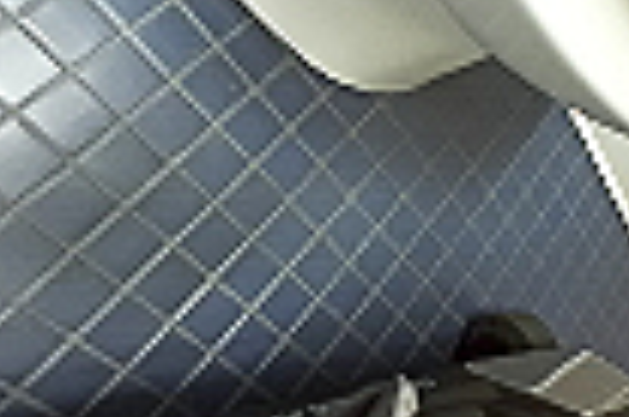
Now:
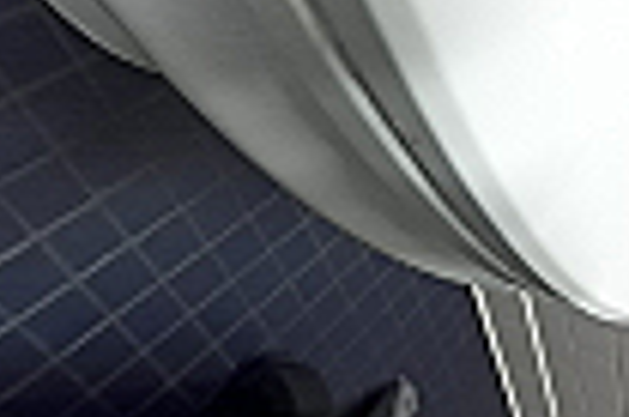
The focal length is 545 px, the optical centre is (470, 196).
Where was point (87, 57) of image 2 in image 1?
[326, 88]
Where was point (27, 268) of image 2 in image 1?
[319, 257]
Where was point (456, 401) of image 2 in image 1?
out of view
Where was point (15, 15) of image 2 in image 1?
[279, 69]
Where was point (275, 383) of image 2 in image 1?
[504, 326]
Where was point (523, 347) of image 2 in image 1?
out of view
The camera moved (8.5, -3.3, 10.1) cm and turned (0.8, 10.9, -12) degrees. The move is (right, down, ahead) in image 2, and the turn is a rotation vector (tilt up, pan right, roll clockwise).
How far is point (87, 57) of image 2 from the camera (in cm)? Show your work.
In image 1: (326, 88)
Lens distortion: small
Corrected for the turn = (326, 88) rotated by (-0.8, -10.9, 12) degrees = (237, 48)
Shift in x = 237 - 87 = 150 px
Pixels from centre = 237 - 470 = -233 px
Depth = (focal length * move right - pixels from centre * move ahead) / shift = (545 * 8.5 - (-233) * 10.1) / 150 = (4632.5 - (-2353.3)) / 150 = 6985.8 / 150 = 46.6 cm
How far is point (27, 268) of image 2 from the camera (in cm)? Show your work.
In image 1: (319, 257)
Lens distortion: small
Corrected for the turn = (319, 257) rotated by (-0.8, -10.9, 12) degrees = (189, 223)
Shift in x = 189 - 27 = 162 px
Pixels from centre = 189 - 470 = -281 px
Depth = (focal length * move right - pixels from centre * move ahead) / shift = (545 * 8.5 - (-281) * 10.1) / 162 = (4632.5 - (-2838.1)) / 162 = 7470.6 / 162 = 46.1 cm
